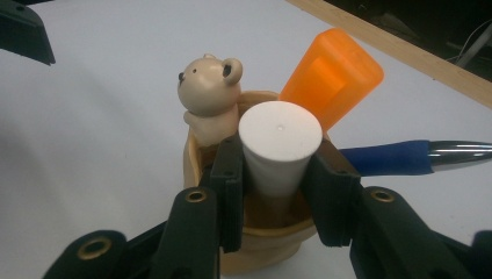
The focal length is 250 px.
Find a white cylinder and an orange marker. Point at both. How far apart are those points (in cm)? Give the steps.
White cylinder: pixel (280, 149), depth ≈ 7.7 cm
Orange marker: pixel (333, 74), depth ≈ 7.2 cm
Gap across the image ≈ 2.6 cm
Depth gap = 7.7 - 7.2 = 0.5 cm
Straight-line distance = sqrt(gap across the image^2 + depth gap^2) = sqrt(2.6^2 + 0.5^2) = 2.6 cm
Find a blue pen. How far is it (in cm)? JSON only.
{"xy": [400, 157], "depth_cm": 7.0}
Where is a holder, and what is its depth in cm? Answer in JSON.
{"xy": [267, 256], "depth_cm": 10.0}
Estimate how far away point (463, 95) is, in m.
0.28
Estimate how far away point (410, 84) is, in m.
0.28
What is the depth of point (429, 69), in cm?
34.0
